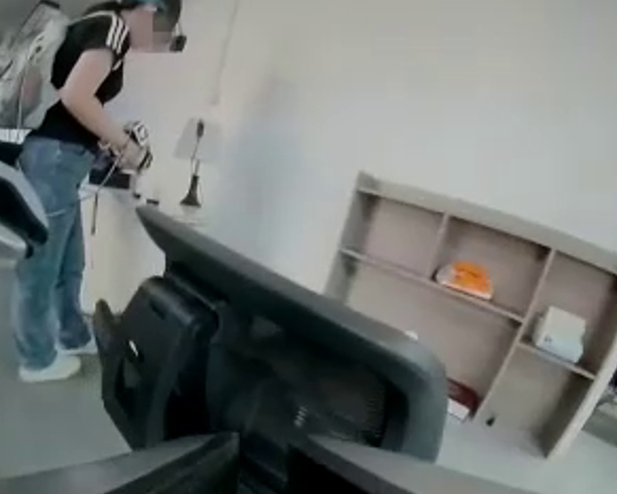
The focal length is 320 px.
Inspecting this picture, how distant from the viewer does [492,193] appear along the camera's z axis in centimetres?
94.7

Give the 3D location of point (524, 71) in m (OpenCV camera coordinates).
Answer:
(0.681, -0.557, 0.879)

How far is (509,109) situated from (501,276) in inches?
20.33

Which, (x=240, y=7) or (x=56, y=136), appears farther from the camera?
(x=240, y=7)

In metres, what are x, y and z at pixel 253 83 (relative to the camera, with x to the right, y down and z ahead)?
(-0.243, -0.773, 1.438)

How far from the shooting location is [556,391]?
81.6 cm

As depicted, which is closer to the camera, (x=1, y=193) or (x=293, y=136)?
(x=1, y=193)

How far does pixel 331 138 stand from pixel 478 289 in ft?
2.462

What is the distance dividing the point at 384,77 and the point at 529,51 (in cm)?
48.9

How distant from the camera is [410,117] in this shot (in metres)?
1.078

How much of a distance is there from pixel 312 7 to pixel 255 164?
74.5 cm

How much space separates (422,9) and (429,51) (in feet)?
0.594

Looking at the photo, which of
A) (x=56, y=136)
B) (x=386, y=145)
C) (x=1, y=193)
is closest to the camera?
(x=1, y=193)

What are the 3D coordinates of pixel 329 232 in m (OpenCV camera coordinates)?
(0.082, -0.058, 1.245)

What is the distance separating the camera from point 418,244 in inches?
42.23

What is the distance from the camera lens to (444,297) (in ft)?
3.383

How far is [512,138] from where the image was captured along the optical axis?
91.4 cm

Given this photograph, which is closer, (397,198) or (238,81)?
(397,198)

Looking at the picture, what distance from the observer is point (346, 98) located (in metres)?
1.200

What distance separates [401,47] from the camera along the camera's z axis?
1.082 m

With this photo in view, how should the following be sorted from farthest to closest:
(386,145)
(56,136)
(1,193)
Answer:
(386,145) > (56,136) > (1,193)

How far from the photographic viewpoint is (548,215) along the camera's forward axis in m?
0.864

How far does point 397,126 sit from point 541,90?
0.478m
